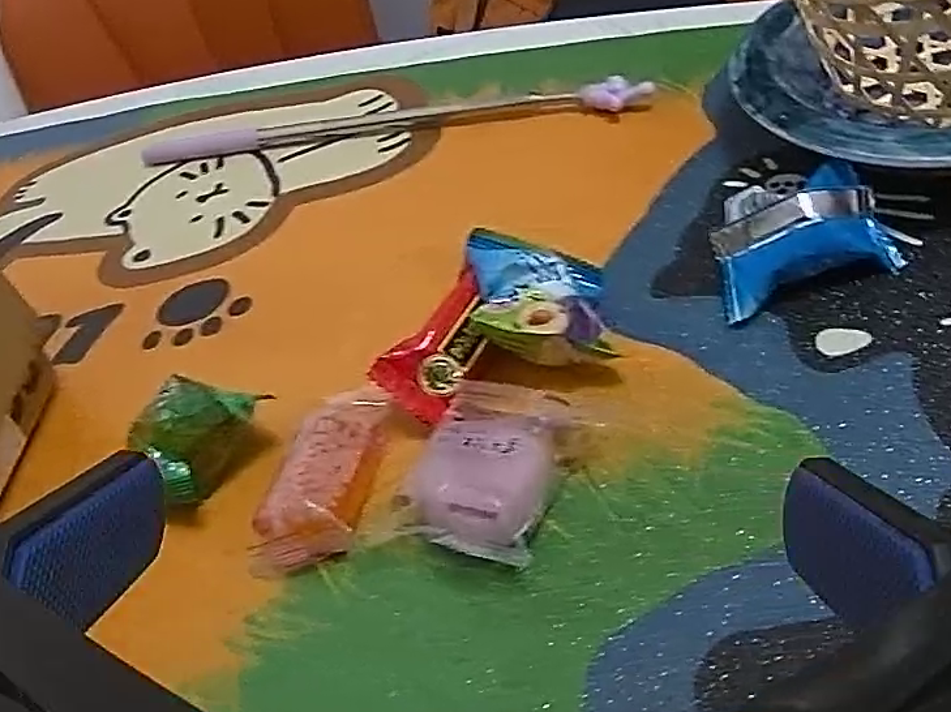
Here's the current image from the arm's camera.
- Checking: how far is the pink packet at pixel x=488, y=471 from my camera right now in cm?
- 25.7 cm
- how wide would u say the orange packet at pixel x=325, y=477 is
(Unit: cm)
- 2.8 cm
- What distance separates the blue packet at pixel x=801, y=245 from the camera in cm?
- 29.2 cm
- Say the depth of the red wrapper at pixel x=429, y=360. (Unit: cm)
- 30.8 cm
